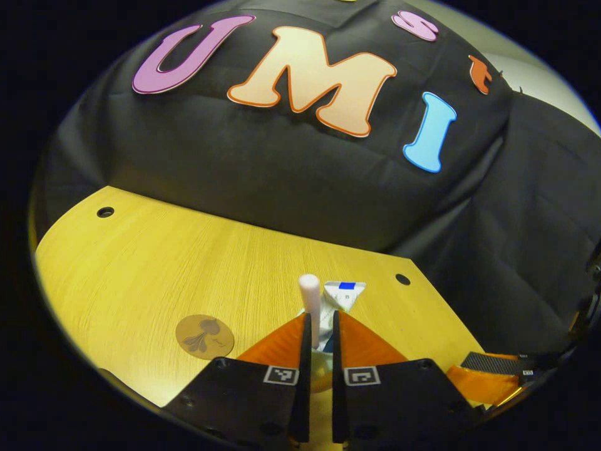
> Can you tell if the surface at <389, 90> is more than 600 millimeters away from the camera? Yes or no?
No.
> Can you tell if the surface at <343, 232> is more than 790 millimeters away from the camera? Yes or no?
No.
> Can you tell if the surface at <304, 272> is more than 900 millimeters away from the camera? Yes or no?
No.
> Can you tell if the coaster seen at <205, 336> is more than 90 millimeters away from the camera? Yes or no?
Yes.
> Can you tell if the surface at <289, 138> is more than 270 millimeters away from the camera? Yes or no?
Yes.
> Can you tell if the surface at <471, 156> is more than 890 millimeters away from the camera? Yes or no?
No.
